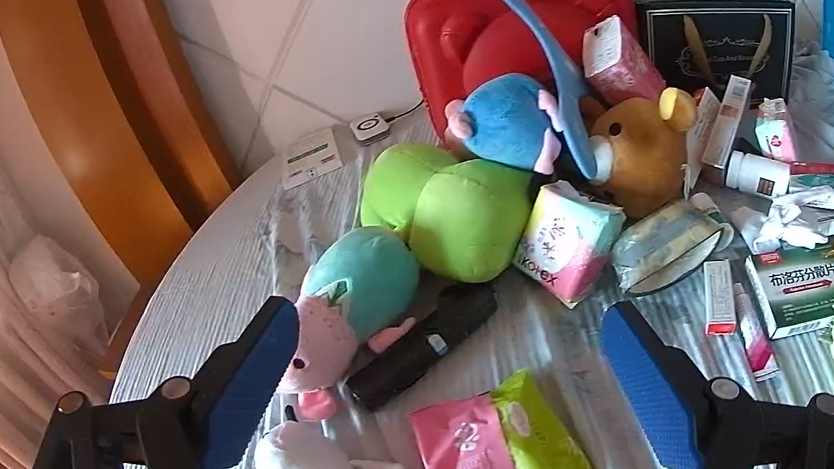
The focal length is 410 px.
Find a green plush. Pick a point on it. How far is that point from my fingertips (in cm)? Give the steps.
Where the fingertips would meet: pixel (445, 296), depth ≈ 13.1 cm
Green plush: pixel (461, 214), depth ≈ 34.4 cm
Forward = object depth − fingertip depth = 34.4 − 13.1 = 21.3 cm
Right of the fingertips ≈ 1.3 cm
Down from the fingertips ≈ -1.3 cm
Distance = √(forward² + right² + down²) = √(21.3² + 1.3² + (-1.3)²) = 21.4 cm
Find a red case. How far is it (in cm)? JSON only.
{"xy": [465, 38], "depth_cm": 44.1}
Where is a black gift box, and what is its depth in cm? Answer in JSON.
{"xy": [726, 14], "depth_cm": 43.4}
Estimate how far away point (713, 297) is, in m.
0.284
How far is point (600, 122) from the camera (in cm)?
38.6
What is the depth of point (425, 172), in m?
0.394
